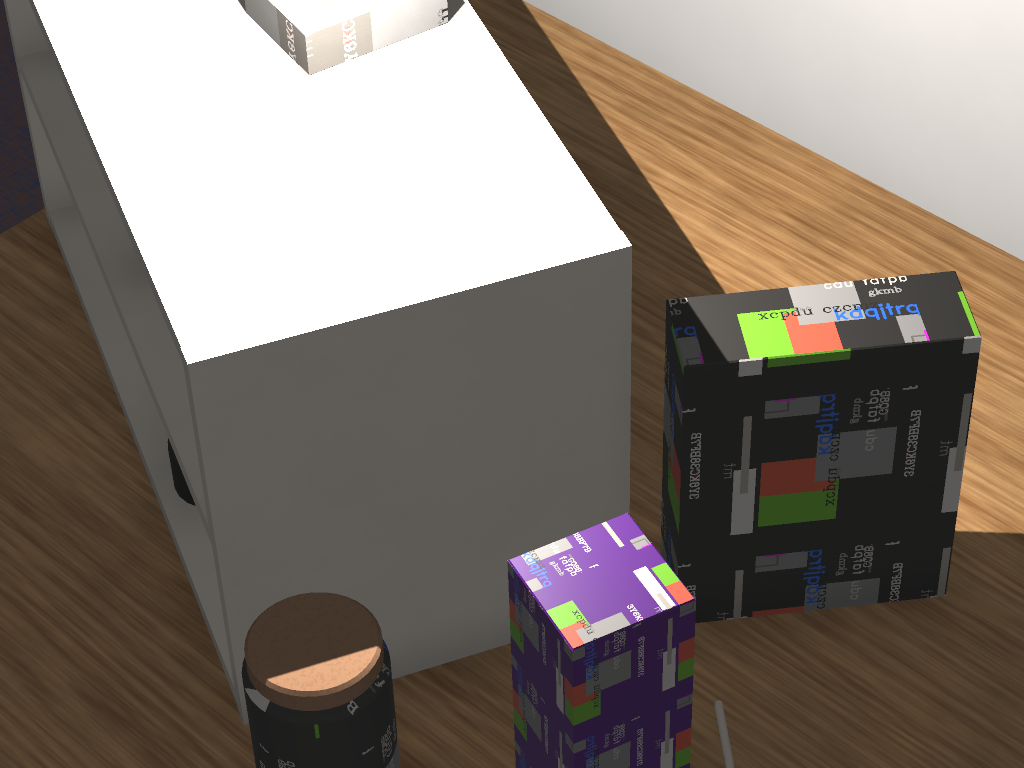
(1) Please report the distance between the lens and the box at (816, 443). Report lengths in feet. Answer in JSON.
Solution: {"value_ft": 4.4}
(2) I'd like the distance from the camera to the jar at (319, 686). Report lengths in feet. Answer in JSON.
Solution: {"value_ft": 4.0}
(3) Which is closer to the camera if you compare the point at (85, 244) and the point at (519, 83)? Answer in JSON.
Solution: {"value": "point at (519, 83)"}
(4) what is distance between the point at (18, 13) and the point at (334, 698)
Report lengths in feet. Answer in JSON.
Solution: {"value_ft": 2.0}
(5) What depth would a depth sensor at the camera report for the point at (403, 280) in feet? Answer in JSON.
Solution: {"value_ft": 4.1}
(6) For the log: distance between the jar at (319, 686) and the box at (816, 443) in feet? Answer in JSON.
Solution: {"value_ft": 1.0}
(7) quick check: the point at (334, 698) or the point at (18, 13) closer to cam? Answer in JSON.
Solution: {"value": "point at (334, 698)"}
